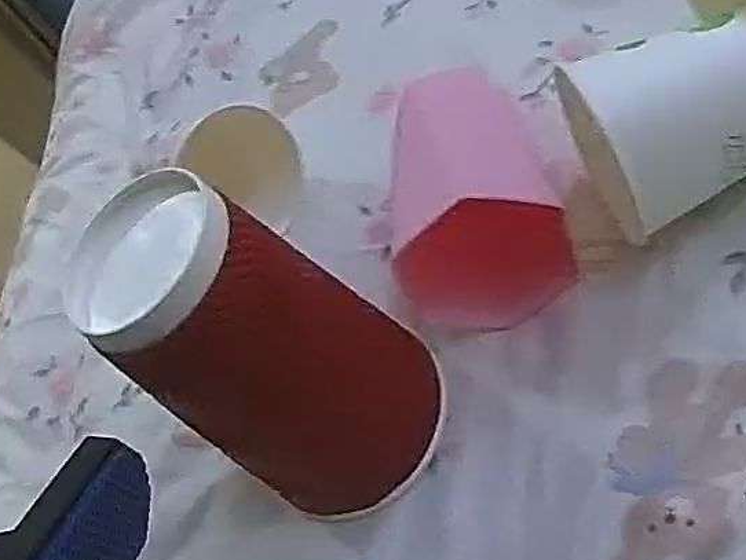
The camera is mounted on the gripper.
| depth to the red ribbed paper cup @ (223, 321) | 23.4 cm. |
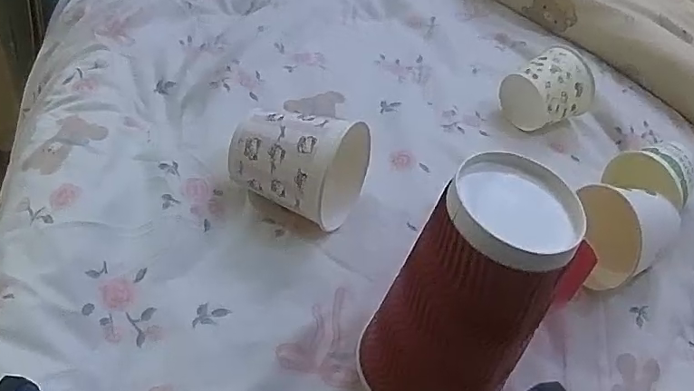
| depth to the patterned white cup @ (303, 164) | 32.2 cm. |
